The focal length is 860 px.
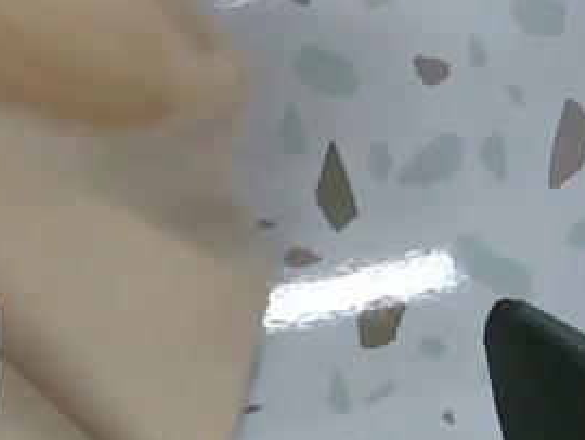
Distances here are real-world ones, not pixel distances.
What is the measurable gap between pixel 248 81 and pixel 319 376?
0.314 feet

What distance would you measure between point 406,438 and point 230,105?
12.4 cm

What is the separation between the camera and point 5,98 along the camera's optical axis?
0.239 metres

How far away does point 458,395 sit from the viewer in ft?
0.924

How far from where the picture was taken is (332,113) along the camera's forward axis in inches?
10.03

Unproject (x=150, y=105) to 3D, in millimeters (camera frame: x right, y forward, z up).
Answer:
(-41, 246, 33)

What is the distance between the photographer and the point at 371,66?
0.831 feet

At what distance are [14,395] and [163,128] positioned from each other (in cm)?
9.5

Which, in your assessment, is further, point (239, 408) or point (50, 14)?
point (239, 408)

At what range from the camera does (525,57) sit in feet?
0.852

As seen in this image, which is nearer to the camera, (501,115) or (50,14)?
(50,14)

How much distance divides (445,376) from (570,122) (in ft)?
0.293

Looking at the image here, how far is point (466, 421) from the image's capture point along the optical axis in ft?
0.932

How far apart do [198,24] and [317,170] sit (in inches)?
2.18

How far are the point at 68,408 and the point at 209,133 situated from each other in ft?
0.316

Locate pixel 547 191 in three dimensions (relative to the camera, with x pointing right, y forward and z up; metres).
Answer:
(0.079, 0.270, 0.009)

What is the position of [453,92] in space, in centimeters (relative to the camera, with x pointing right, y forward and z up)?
(4.8, 25.9, 3.8)

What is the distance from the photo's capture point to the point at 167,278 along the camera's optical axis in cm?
25.8

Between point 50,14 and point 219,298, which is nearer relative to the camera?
point 50,14

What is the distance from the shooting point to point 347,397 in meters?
0.276

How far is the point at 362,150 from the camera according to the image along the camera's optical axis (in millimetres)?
259
